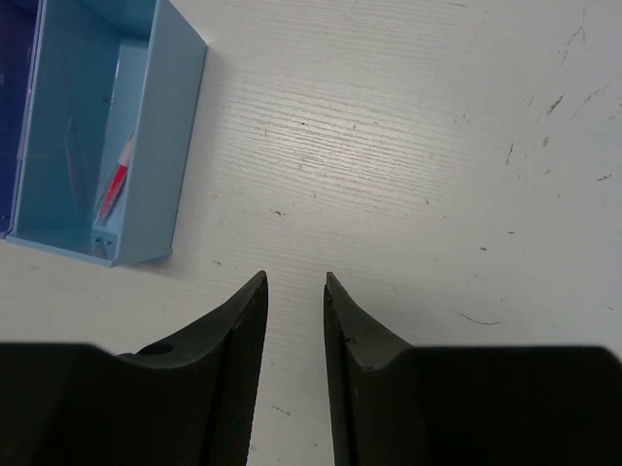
1. How much reach is still needed along the approach axis to get level with the blue bin located at column 120, row 63, in centimetres? Tell me briefly.
The blue bin located at column 120, row 63: 21.1 centimetres.
2. From the fingertips, how far forward (along the gripper axis) is the red-pink pen, in centimetres? Tell me briefly.
Close to 13.8 centimetres.
3. Please report the left/right offset of the blue bin located at column 120, row 63 from the gripper. In centimetres, please. Tell me briefly.
I'd say 14.5 centimetres left.
4. How far is the red-pink pen displaced sideways from the gripper fingers, in centimetres? Tell me briefly.
15.2 centimetres left to line up with the red-pink pen.
